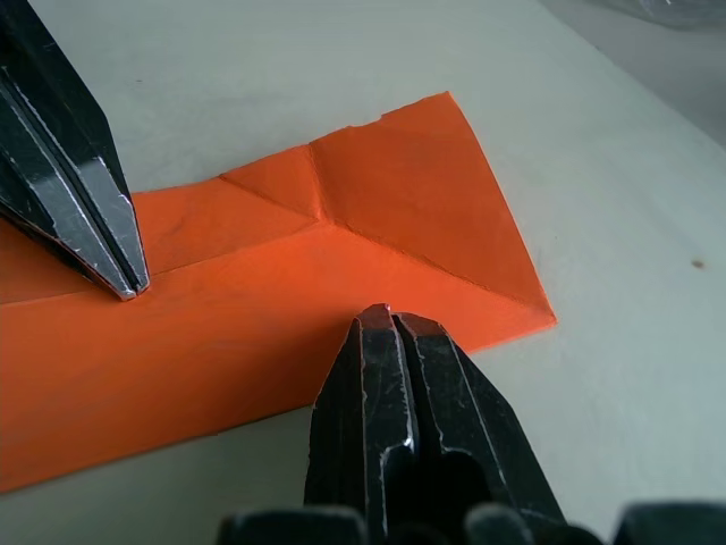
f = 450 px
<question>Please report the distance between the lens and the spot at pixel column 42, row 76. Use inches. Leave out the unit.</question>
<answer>3.7</answer>
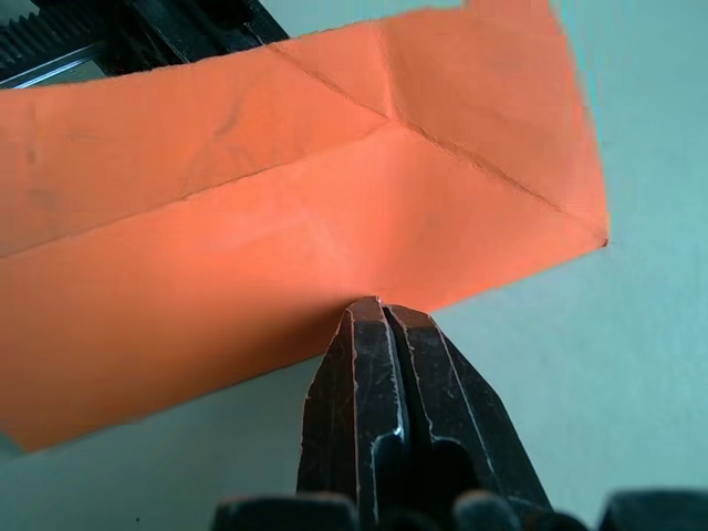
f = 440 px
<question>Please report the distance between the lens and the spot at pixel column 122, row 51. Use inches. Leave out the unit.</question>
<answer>4.3</answer>
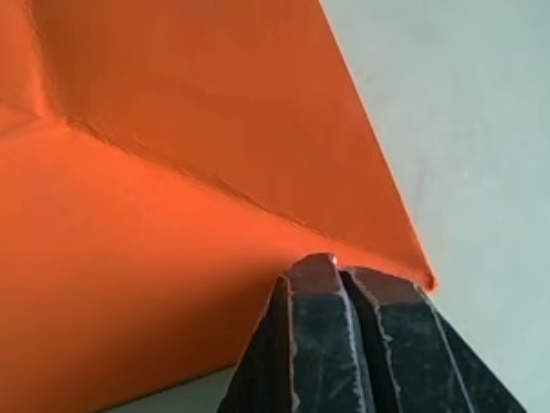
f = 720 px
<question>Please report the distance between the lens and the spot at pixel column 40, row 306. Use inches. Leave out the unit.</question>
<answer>3.9</answer>
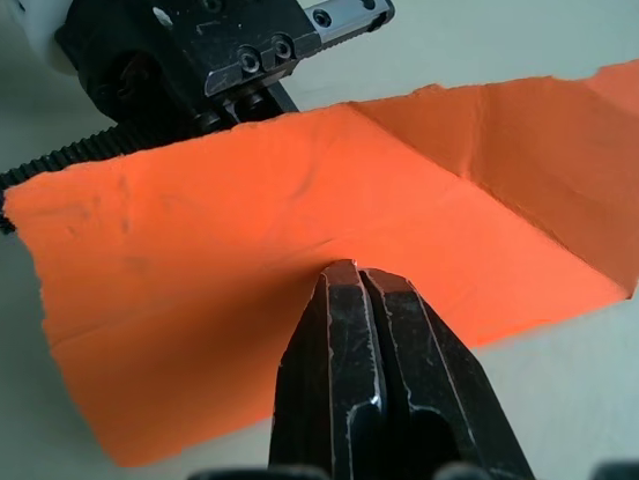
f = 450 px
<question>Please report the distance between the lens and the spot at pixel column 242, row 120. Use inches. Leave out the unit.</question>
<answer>4.5</answer>
